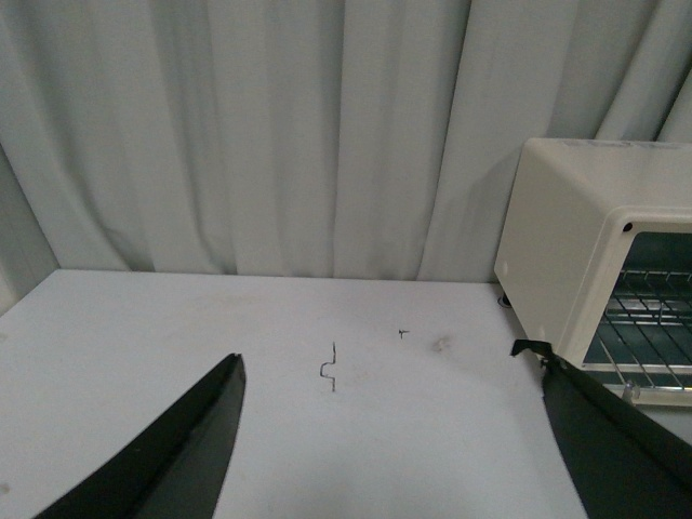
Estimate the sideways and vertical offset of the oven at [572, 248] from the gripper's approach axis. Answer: Right 18.2 centimetres and down 9.8 centimetres.
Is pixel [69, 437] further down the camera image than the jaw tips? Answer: Yes.
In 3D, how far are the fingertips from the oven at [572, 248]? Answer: Approximately 31.7 centimetres.
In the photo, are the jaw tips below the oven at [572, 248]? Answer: Yes.
